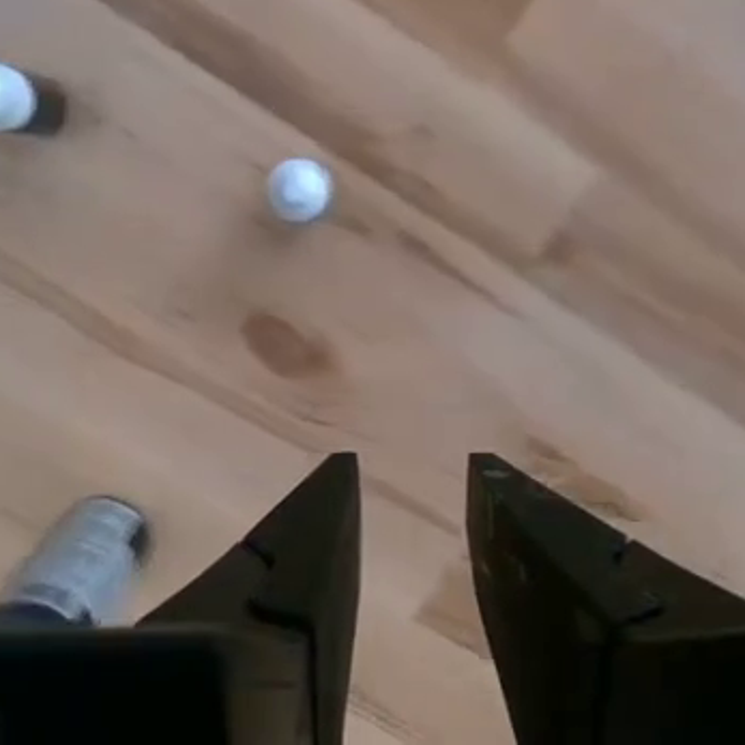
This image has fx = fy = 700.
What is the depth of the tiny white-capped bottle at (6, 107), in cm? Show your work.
True size ≈ 1.9 cm
Endpoints: (5, 132), (9, 66)
Apparent size = √((9 - 5)² + (132 - 66)²) = 66 px
Depth = focal length × true size / apparent size = 700 × 1.9 / 66 = 20.2 cm
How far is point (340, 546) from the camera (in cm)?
7.7
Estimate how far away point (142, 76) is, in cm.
22.5
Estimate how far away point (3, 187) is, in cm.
23.4
